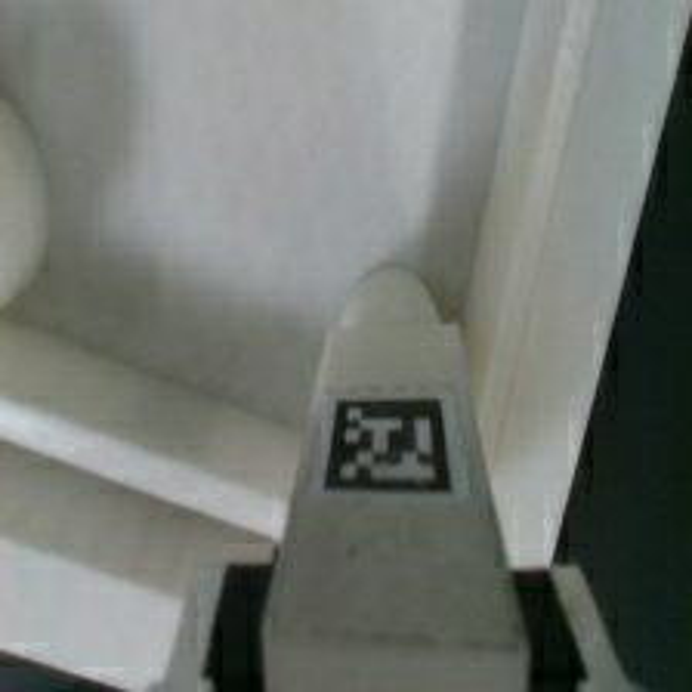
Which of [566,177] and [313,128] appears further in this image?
[313,128]

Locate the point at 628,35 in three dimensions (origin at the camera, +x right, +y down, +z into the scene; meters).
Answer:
(0.060, -0.037, 0.105)

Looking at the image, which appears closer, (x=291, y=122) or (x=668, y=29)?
(x=668, y=29)

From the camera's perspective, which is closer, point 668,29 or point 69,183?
point 668,29

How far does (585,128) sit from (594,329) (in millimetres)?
27

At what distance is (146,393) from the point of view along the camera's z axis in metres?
0.136

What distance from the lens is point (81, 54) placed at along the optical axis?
126 mm

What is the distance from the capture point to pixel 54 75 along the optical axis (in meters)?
0.127

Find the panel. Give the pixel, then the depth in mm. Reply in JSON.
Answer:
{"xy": [248, 217], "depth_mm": 136}

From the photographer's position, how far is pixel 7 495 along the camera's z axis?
0.126 metres

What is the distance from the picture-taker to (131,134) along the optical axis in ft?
0.428

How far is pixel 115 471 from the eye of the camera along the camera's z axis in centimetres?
12.3

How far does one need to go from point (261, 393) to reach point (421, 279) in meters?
0.051

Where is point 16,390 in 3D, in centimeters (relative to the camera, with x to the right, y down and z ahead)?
(-8.4, 0.7, 12.3)

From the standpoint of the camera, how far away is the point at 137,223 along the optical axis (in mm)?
135

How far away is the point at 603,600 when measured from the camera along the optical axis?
166mm

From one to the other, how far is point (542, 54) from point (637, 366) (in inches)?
2.79

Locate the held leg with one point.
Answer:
(393, 464)

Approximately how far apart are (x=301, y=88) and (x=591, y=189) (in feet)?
0.239
